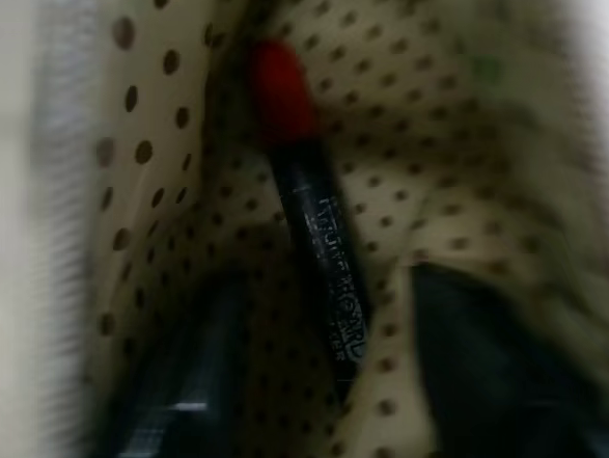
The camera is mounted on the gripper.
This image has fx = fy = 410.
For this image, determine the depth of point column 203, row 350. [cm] Roughly 6.5cm from the viewpoint.
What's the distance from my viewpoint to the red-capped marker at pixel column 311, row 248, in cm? Roughly 11.3cm.
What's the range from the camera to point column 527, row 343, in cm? Roughly 6.6cm.
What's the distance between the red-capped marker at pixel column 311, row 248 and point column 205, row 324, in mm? Looks like 48mm.
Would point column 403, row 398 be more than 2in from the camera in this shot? Yep
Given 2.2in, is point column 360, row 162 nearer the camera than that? Nope
